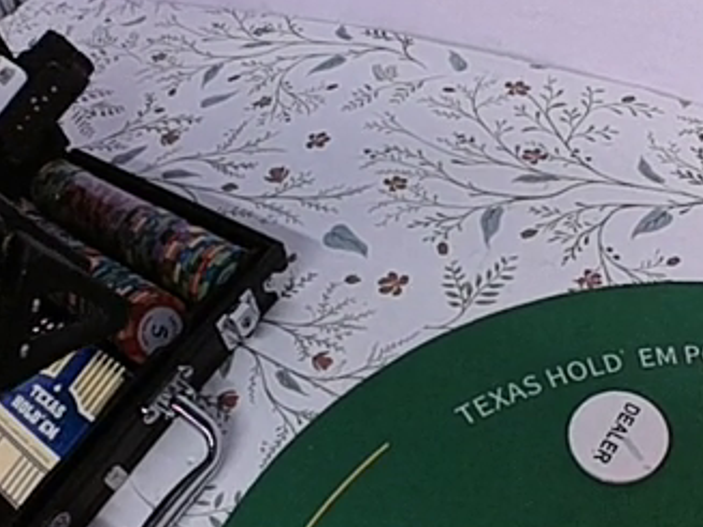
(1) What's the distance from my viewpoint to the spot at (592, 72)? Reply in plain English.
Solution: From where the picture was taken, the spot at (592, 72) is about 50.4 cm away.
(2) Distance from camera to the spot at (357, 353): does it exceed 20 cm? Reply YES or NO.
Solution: YES
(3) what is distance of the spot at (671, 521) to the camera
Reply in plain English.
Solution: The spot at (671, 521) sits 28.3 cm from the camera.
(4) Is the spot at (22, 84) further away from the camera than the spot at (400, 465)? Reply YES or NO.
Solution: NO
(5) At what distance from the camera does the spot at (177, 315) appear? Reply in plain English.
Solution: From the lens, the spot at (177, 315) is about 38.1 cm away.
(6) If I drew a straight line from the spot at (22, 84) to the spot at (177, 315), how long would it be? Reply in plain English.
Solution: Going straight from the spot at (22, 84) to the spot at (177, 315) covers 15.5 cm.
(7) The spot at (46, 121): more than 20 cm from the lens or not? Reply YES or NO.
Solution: YES
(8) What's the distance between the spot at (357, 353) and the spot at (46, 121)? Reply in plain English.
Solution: Between the spot at (357, 353) and the spot at (46, 121), the distance is 19.1 cm.
